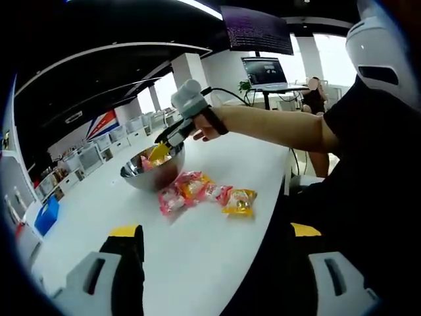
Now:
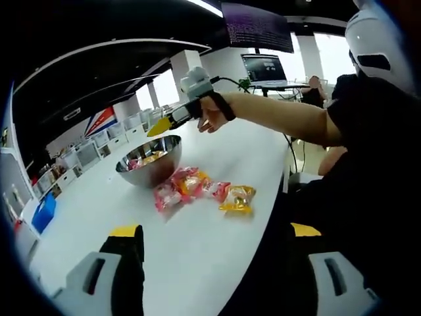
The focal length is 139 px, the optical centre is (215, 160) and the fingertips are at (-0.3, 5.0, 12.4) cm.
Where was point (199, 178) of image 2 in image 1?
[202, 182]
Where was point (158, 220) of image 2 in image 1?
[162, 223]
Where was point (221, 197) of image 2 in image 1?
[223, 201]
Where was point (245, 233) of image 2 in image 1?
[247, 235]
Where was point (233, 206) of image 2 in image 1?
[235, 209]
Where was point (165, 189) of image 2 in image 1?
[169, 193]
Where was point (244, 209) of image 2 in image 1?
[246, 212]
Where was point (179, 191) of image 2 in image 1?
[183, 195]
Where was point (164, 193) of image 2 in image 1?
[168, 197]
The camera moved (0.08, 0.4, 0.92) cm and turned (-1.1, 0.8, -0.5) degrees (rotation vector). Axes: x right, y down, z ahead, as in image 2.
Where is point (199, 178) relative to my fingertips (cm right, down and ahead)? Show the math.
Same point in image 1: (202, 182)
Lens distortion: small
Without the rotation = (202, 182) rotated by (1.1, -0.8, 0.5) degrees = (200, 179)
Shift in x = 200 - 199 = 1 px, too small to triangulate
Depth ≈ 31.0 cm
Right of the camera = (x - centre x) × depth / focal length = (199 - 215) × 31.0 / 139 = -3.6 cm
Down from the camera = (y - centre y) × depth / focal length = (178 - 160) × 31.0 / 139 = 4.0 cm
From the fingertips = (right, down, depth) - fingertips = (-3.6, 4.0, 31.0) - (-0.3, 5.0, 12.4) = (-3.3, -1.0, 18.6) cm
Between the fingers? no
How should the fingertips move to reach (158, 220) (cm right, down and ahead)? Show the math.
Same point in image 1: (162, 223)
Lens distortion: too large to triangulate
Depth ≈ 23.7 cm
Right of the camera ≈ -11.1 cm
Down from the camera ≈ 11.7 cm
From the fingertips = (right, down, depth) - fingertips = (-11.1, 11.7, 23.7) - (-0.3, 5.0, 12.4) = (-10.8, 6.7, 11.3) cm
Between the fingers? no
